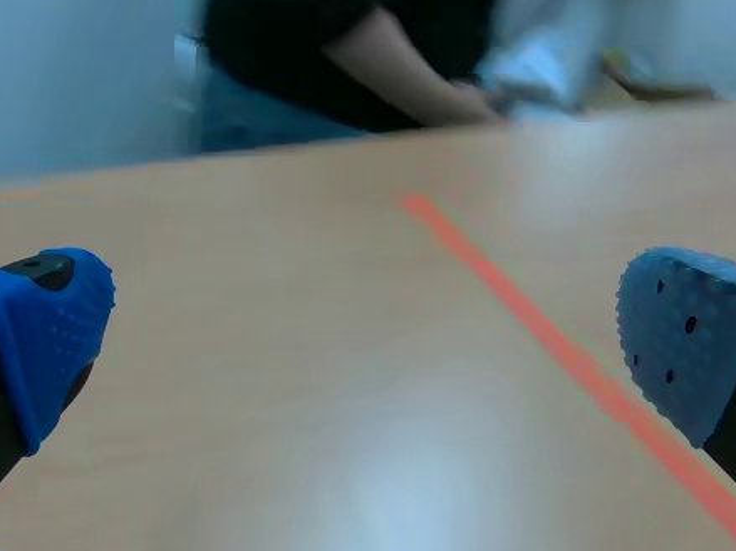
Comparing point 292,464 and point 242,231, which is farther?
point 242,231

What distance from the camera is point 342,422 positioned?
332 millimetres

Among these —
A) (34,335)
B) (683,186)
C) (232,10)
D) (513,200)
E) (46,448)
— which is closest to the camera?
(34,335)

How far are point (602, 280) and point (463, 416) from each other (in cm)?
17.3

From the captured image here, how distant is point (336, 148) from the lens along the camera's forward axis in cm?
56.2

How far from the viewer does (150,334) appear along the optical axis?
35.8cm

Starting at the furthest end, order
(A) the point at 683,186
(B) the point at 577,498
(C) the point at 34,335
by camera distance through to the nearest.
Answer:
(A) the point at 683,186
(B) the point at 577,498
(C) the point at 34,335

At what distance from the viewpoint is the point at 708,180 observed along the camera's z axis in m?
0.609

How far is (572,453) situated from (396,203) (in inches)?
9.09

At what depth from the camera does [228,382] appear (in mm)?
341

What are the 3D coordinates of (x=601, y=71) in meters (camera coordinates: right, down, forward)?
(0.638, -0.565, 1.841)

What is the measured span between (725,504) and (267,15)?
0.559 m

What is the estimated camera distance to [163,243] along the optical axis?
0.424 metres

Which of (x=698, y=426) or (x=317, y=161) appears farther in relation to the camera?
(x=317, y=161)

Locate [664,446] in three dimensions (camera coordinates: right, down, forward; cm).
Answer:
(15.1, 8.7, 35.2)

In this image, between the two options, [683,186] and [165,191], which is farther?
[683,186]

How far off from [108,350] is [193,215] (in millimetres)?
137

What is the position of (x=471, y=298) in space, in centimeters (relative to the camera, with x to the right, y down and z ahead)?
(6.5, 1.4, 42.4)

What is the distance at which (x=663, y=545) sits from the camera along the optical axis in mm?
307

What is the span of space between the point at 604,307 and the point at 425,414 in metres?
0.162

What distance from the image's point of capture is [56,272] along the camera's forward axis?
3.64 inches

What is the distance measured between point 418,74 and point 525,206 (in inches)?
9.65

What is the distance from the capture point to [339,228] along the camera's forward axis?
465 mm
